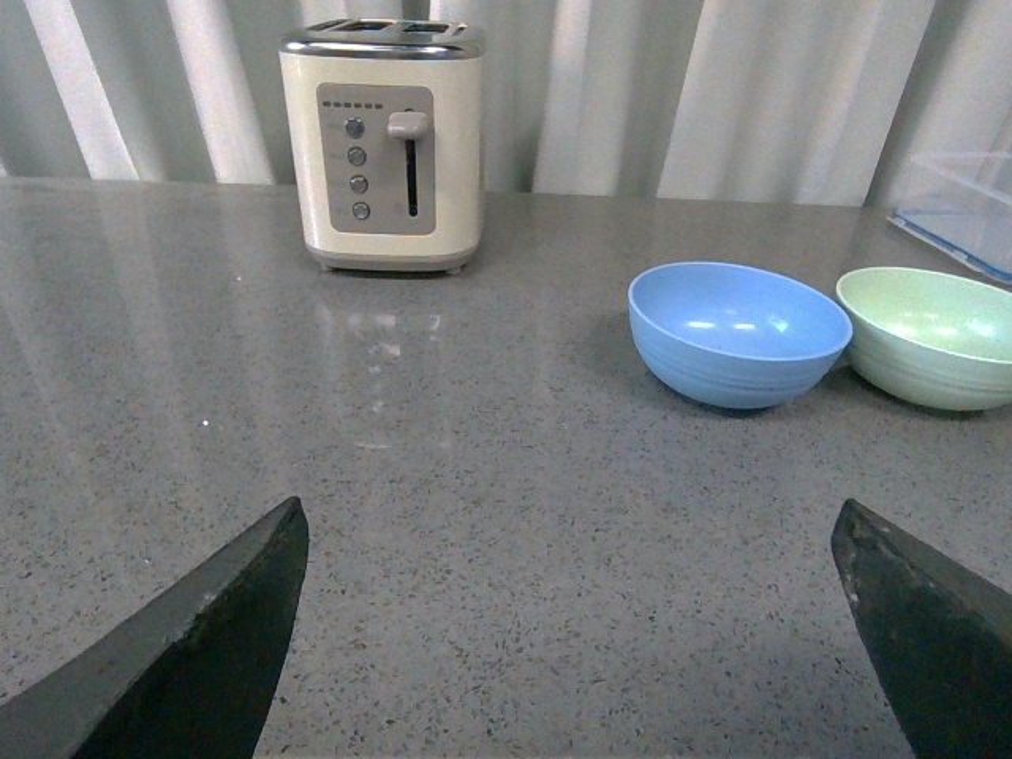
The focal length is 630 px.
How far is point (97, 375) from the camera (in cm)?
40.0
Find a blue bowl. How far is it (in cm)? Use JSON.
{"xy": [736, 336], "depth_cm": 44.0}
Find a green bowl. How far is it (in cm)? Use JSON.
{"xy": [946, 370], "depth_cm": 35.7}
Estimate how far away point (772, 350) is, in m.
0.424
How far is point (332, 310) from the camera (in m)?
0.486
